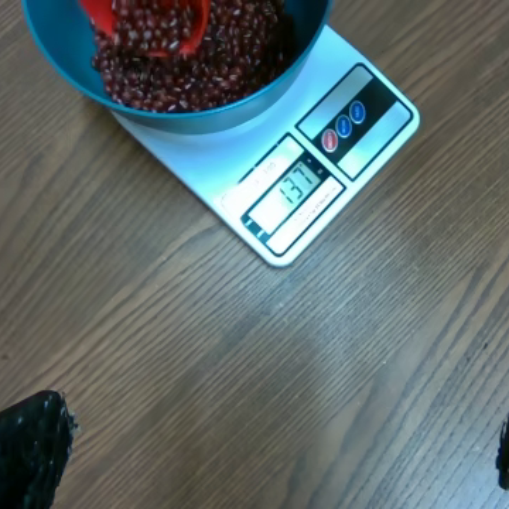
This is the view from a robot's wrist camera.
1. Are my finger tips less than 40 centimetres off from the white scale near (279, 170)?
Yes.
2. Tell me how far into the scene the blue bowl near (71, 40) sits, measured from the camera. Answer in cm.
26.8
3. Give the two-axis move, ignoring depth, that centers the gripper on the blue bowl. Answer in cm.
left: 13.1, up: 6.8
4. In a straight line, how far is the red plastic scoop from the fingertips in cm?
25.0
